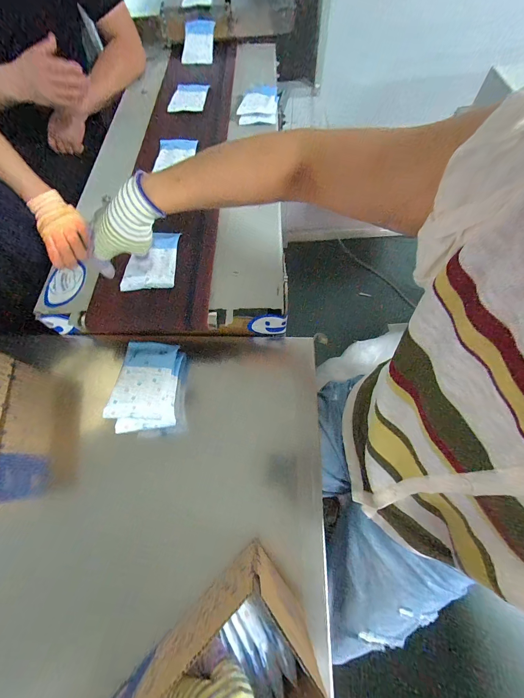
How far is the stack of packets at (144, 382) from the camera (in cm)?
44.3
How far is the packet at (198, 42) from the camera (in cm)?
80.6
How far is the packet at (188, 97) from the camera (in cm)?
70.3
